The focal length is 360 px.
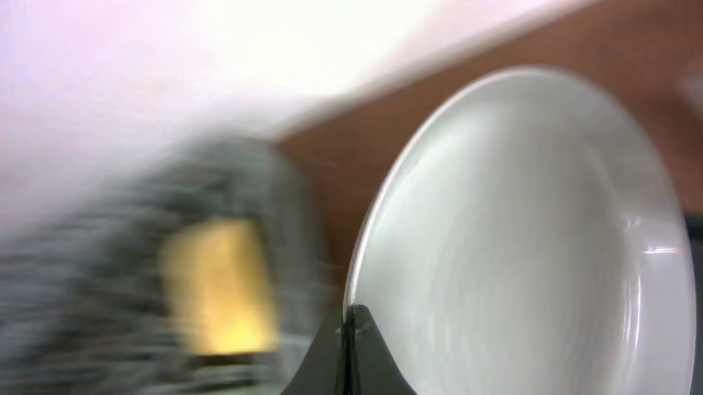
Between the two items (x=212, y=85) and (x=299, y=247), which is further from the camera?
(x=212, y=85)

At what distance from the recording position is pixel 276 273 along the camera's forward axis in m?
0.294

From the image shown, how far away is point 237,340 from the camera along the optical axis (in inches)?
10.52

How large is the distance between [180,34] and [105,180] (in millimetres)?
258

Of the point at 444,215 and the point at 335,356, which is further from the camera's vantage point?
the point at 444,215

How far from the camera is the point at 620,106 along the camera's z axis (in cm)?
33.0

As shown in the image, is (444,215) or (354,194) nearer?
(444,215)

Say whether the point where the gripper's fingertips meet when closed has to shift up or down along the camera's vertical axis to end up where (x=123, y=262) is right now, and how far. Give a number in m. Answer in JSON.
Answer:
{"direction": "down", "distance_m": 0.046}

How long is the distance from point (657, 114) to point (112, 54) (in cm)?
50.5

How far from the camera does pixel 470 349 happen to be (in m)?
0.145

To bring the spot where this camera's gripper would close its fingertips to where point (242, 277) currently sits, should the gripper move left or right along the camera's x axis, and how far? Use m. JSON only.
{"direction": "left", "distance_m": 0.083}

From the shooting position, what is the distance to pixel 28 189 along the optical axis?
0.457m

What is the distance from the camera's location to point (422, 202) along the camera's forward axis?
0.141 m

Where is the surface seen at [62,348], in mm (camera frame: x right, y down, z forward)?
(-343, 178, 417)

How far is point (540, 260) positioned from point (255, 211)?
0.729ft

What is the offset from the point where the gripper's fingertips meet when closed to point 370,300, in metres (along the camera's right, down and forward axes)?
(0.007, 0.003, 0.032)

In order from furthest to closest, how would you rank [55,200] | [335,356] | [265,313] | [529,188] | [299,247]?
[55,200] → [299,247] → [265,313] → [529,188] → [335,356]

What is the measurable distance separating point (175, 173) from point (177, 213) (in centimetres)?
5.0

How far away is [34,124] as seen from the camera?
0.379 metres

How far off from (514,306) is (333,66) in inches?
12.94

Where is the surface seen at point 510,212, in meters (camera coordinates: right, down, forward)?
(0.073, 0.007, 0.165)

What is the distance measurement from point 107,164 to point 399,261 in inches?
18.24

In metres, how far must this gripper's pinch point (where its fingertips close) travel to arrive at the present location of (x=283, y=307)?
0.205

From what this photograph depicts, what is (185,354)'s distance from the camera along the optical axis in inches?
14.36

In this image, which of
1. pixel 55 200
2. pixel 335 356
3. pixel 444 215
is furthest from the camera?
pixel 55 200

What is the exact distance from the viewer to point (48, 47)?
0.317 metres

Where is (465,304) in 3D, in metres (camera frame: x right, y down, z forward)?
(0.047, 0.044, 0.148)
